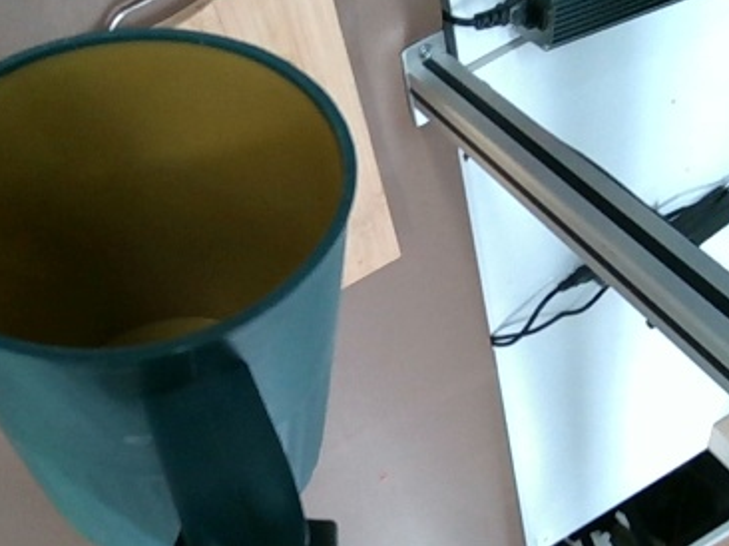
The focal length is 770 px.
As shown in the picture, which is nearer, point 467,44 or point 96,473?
point 96,473

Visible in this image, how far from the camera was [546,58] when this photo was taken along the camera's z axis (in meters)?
0.754

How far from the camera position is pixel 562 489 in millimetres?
1441

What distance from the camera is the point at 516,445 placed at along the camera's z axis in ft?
4.037

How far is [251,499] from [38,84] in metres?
0.096

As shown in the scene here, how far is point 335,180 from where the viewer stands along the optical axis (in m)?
0.145

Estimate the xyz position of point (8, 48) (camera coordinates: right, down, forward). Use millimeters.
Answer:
(-235, -148, 496)

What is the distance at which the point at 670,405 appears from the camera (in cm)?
143.4

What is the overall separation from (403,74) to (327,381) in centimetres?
53.9

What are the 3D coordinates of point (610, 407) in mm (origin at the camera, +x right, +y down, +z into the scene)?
(407, 224, 1308)

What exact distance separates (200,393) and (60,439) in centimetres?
3.0

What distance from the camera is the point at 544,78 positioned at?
76.9cm

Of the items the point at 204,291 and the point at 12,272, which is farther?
the point at 204,291

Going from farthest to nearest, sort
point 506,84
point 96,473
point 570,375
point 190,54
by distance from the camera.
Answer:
point 570,375
point 506,84
point 190,54
point 96,473

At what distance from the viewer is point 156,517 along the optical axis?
149mm

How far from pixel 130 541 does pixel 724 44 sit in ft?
2.925

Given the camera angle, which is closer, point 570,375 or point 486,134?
point 486,134

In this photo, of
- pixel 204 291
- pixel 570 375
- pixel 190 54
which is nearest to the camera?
pixel 190 54

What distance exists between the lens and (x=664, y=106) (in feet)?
2.915

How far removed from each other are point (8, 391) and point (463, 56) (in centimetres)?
64.1

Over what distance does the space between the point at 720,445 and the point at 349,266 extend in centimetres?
120.1

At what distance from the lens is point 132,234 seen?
19.1 cm

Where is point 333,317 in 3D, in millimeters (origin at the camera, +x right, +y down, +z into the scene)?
(-6, 9, 146)
